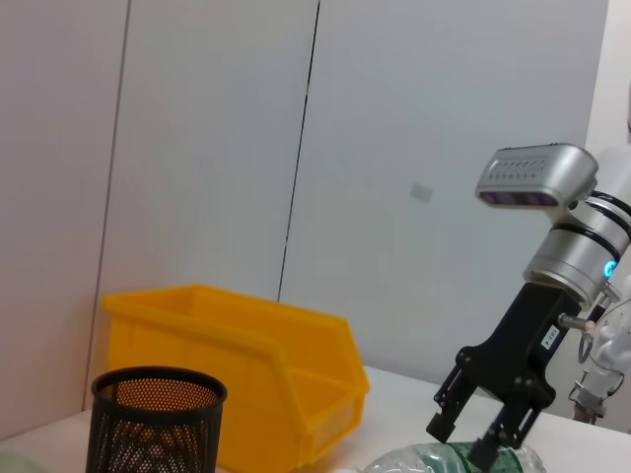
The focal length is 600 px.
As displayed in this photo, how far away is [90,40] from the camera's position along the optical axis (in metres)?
0.516

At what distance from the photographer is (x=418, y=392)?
0.780 meters

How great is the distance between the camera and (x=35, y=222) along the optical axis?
19.49 inches

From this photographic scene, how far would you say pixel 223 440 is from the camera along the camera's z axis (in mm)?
490

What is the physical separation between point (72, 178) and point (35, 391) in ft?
0.613

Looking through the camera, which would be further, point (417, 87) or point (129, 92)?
point (417, 87)

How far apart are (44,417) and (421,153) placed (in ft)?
1.933

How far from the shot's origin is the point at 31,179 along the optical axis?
1.586 feet

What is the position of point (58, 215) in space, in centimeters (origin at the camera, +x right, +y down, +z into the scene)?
(-21.3, -2.0, 51.4)

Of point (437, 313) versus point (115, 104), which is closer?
point (115, 104)

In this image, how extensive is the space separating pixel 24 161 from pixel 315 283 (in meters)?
0.526

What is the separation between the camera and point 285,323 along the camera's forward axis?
604mm

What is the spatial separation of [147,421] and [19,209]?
23.4 centimetres

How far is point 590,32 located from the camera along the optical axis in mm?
794

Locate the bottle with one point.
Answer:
(414,461)

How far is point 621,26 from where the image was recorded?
2.238 m

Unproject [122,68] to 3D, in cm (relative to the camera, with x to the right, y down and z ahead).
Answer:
(-17.1, -15.7, 55.6)
